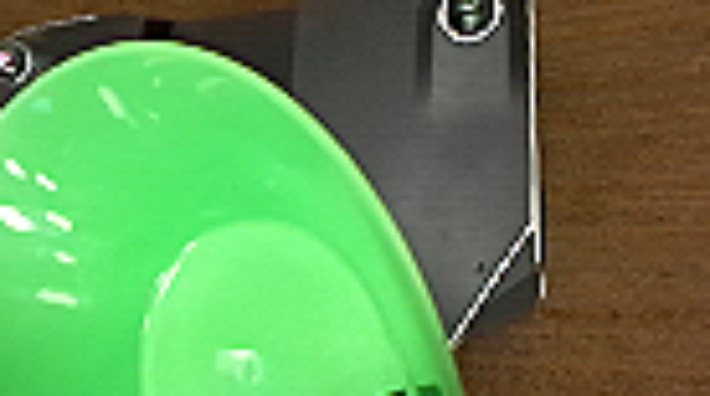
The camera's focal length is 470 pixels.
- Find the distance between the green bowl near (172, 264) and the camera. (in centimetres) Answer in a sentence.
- In this image, the depth of the green bowl near (172, 264) is roughly 17.9 centimetres.
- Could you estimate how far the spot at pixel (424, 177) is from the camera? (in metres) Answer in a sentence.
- The depth of the spot at pixel (424, 177) is 0.418 metres.
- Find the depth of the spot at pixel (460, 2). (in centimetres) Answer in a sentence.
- The spot at pixel (460, 2) sits 43.6 centimetres from the camera.
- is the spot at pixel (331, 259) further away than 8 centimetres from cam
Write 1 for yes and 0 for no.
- 1
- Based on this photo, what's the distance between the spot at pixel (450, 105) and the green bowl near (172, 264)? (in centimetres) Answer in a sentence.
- The distance separating the spot at pixel (450, 105) and the green bowl near (172, 264) is roughly 31.4 centimetres.
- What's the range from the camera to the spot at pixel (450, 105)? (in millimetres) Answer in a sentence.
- The distance from the camera to the spot at pixel (450, 105) is 427 millimetres.
